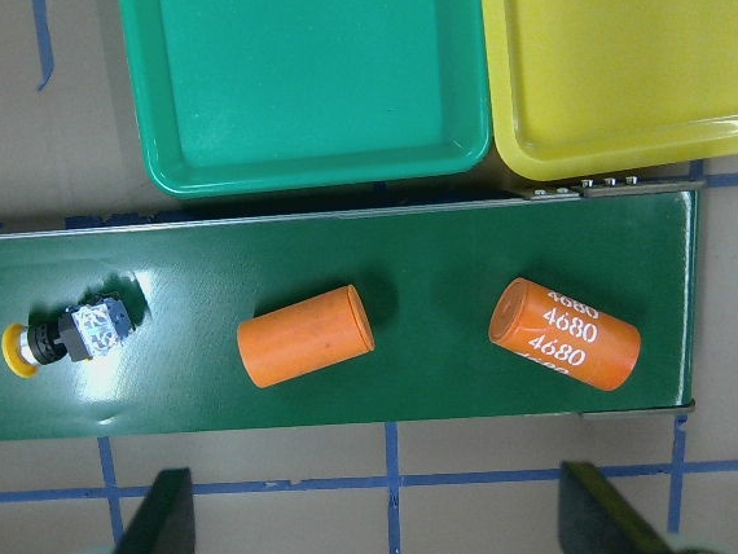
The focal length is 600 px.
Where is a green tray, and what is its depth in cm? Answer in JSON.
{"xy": [289, 70], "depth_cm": 44.3}
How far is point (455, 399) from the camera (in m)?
0.423
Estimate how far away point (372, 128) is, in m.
0.450
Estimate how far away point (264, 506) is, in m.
0.524
